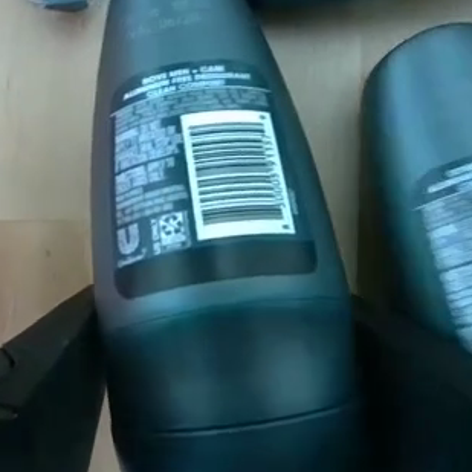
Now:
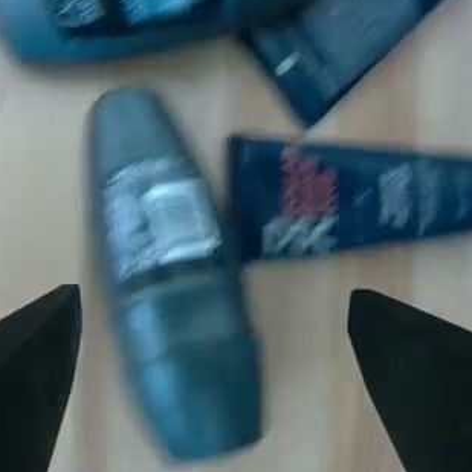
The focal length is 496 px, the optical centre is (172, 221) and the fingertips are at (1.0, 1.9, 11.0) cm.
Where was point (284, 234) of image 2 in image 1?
out of view
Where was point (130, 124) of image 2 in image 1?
[455, 88]
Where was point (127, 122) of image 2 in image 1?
[448, 86]
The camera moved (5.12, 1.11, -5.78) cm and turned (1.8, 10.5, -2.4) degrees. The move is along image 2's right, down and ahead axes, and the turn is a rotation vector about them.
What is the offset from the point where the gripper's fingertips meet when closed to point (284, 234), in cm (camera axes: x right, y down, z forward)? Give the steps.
Match in image 1: out of view, so can't triangulate
Estimated depth ~ 16.9 cm
Right of the camera = (x - centre x) * depth / focal length = (284 - 172) * 16.9 / 496 = 3.8 cm
Down from the camera = (y - centre y) * depth / focal length = (234 - 221) * 16.9 / 496 = 0.4 cm
From the fingertips = (right, down, depth) - fingertips = (3.8, 0.4, 16.9) - (1.0, 1.9, 11.0) = (2.8, -1.5, 5.9) cm
Between the fingers? no
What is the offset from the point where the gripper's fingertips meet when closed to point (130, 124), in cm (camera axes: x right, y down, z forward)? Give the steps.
Match in image 1: (455, 88)
Lens distortion: small
Corrected for the turn = (455, 88) rotated by (-1.8, -10.5, 2.4) degrees = (348, 124)
Disparity in x = 348 - 130 = 218 px
Pixels from centre = 348 - 172 = 176 px
Depth = (focal length * move right - pixels from centre * move ahead) / disparity = (496 * 5.12 - 176 * (-5.78)) / 218 = (2539.52 - (-1017.28)) / 218 = 3556.8 / 218 = 16.3 cm
Right of the camera = (x - centre x) * depth / focal length = (130 - 172) * 16.3 / 496 = -1.4 cm
Down from the camera = (y - centre y) * depth / focal length = (124 - 221) * 16.3 / 496 = -3.2 cm
From the fingertips = (right, down, depth) - fingertips = (-1.4, -3.2, 16.3) - (1.0, 1.9, 11.0) = (-2.4, -5.1, 5.3) cm
Between the fingers? no
